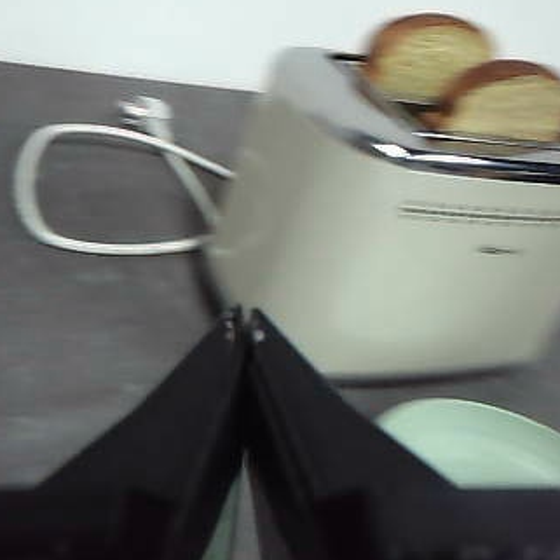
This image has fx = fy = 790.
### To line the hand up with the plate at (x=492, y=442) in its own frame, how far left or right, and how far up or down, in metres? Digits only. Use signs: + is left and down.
[-0.154, 0.255]

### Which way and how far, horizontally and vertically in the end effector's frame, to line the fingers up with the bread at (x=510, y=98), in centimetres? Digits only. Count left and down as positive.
[-15.4, 4.7]

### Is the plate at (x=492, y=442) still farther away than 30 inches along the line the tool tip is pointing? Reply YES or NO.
NO

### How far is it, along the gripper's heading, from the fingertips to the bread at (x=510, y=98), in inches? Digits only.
12.9

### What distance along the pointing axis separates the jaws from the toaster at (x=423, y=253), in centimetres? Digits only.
29.5

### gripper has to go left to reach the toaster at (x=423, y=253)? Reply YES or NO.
NO

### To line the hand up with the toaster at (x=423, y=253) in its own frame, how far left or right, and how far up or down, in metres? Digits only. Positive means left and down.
[-0.103, 0.130]

